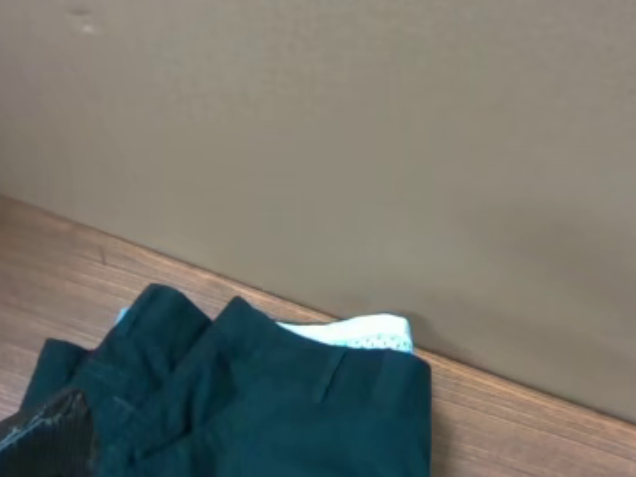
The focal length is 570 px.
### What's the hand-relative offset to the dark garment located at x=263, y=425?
left 8.0 centimeters, down 24.0 centimeters, forward 22.7 centimeters

